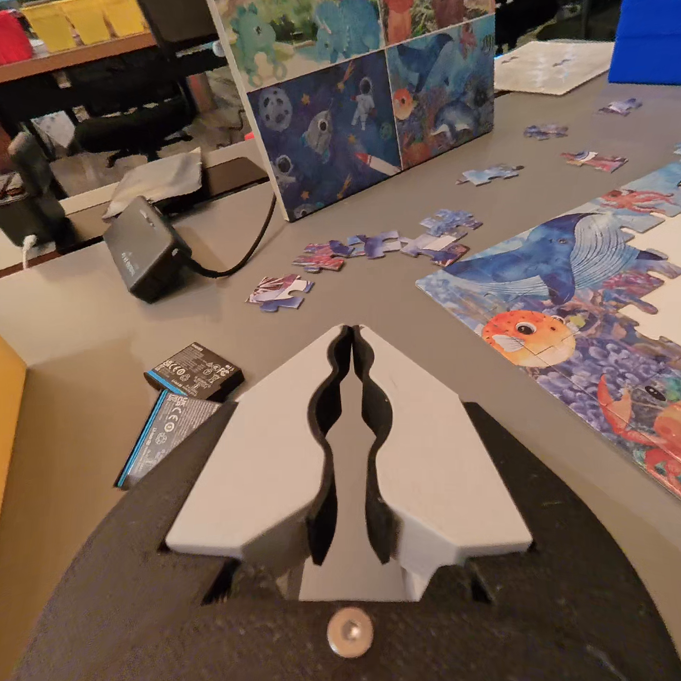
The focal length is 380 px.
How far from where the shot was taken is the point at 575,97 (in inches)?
21.36

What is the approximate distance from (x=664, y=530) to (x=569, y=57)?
803mm

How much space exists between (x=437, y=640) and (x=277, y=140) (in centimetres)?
39.4

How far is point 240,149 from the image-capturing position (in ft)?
1.977

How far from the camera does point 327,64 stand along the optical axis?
1.209 feet

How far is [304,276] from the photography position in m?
0.331

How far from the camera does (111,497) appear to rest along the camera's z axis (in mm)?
205

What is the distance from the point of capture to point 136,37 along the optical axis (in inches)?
52.23

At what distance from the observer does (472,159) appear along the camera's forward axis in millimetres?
449

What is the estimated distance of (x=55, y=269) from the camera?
41.0cm

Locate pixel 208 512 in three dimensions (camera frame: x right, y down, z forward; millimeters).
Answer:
(-24, 32, 69)

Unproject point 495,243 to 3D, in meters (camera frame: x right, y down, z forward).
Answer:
(0.131, -0.078, 0.321)

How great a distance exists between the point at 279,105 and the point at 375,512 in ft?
1.230

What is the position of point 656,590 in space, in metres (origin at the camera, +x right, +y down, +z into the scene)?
(0.122, 0.097, 0.133)

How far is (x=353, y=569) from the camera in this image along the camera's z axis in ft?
0.520

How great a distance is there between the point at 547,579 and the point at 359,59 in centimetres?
44.0

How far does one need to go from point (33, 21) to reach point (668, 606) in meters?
1.856

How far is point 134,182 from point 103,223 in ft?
0.240
